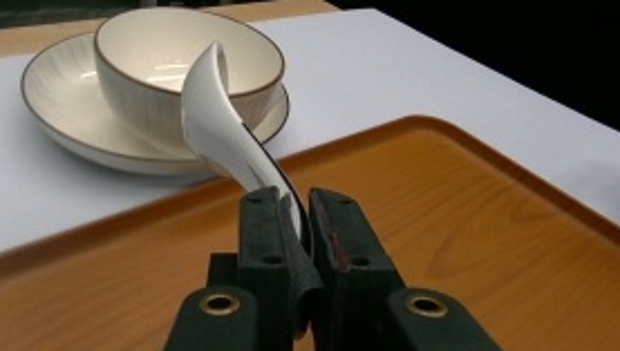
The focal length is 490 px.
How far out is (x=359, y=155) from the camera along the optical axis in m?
0.371

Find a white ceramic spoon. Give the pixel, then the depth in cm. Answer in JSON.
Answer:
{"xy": [220, 128], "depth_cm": 15.3}

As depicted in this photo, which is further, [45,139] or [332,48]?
[332,48]

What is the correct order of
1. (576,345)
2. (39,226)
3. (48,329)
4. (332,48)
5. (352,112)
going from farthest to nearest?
(332,48)
(352,112)
(576,345)
(39,226)
(48,329)

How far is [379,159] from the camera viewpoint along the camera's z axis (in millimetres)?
374

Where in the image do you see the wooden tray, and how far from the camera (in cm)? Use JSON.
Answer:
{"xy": [498, 229], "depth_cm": 34.3}

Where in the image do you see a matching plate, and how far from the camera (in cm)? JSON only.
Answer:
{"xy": [63, 106], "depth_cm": 31.7}

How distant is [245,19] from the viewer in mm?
618

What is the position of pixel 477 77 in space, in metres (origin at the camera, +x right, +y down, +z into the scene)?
(0.183, -0.108, 0.574)

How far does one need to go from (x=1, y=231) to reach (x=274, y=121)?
180mm

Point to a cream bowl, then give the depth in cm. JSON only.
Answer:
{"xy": [157, 57], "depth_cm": 32.5}

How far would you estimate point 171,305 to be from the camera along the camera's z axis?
0.224 metres

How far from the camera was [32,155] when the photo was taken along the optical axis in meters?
0.284

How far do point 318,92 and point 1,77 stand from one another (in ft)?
0.855

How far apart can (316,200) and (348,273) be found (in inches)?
1.36

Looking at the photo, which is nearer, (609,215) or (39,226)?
(39,226)

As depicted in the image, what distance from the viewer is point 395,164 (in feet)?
1.228

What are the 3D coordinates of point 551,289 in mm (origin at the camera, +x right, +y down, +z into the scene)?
(143, 69, 307)

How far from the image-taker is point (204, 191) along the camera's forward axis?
0.925 feet

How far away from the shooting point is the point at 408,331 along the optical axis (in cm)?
6.7

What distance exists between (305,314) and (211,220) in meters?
0.197
